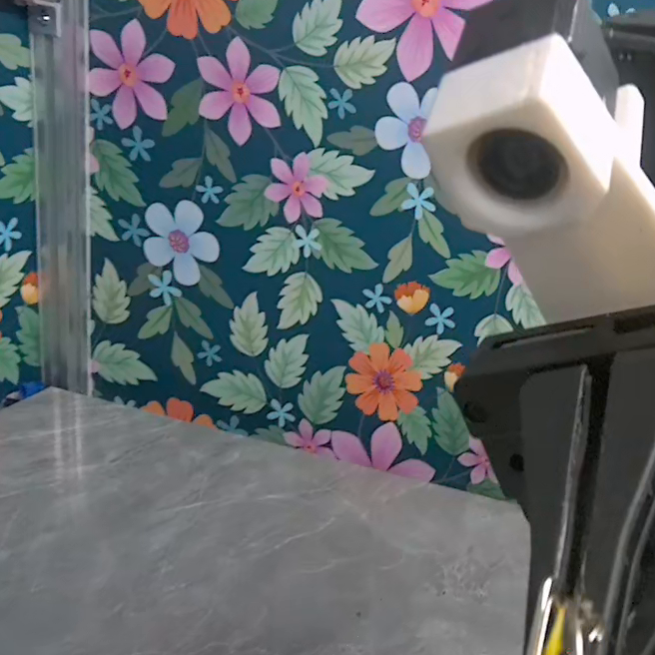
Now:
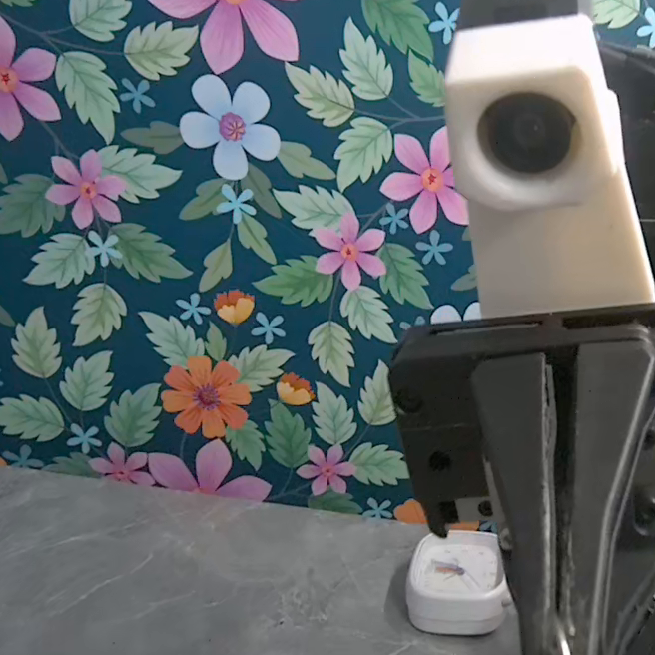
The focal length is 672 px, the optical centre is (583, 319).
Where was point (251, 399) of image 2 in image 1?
[421, 386]
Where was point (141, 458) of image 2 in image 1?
[326, 435]
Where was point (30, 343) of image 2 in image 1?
[244, 325]
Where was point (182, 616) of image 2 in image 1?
[359, 574]
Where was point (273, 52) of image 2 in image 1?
hidden
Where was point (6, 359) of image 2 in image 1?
[225, 338]
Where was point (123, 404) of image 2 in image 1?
[314, 384]
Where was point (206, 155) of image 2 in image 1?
[395, 156]
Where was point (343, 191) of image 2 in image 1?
hidden
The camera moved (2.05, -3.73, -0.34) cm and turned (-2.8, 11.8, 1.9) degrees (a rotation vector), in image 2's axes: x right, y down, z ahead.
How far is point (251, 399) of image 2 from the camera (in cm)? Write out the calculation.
Same point in image 1: (421, 386)
Lens distortion: small
With the camera's turn undone = (421, 386) rotated by (2.8, -11.8, -1.9) degrees = (268, 365)
Shift in y = 365 - 399 = -34 px
Pixels from centre = 365 - 319 = 46 px
Depth = (focal length × move down - pixels from centre × move ahead) / shift = (672 × (-3.73) - 46 × (-0.34)) / (-34) = (-2506.56 - (-15.64)) / (-34) = -2490.92 / (-34) = 73.3 cm
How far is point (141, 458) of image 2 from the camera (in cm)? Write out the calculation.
Same point in image 1: (326, 435)
Lens distortion: small, but non-square pixels can throw off triangulation
Depth by eye ≈ 72.6 cm
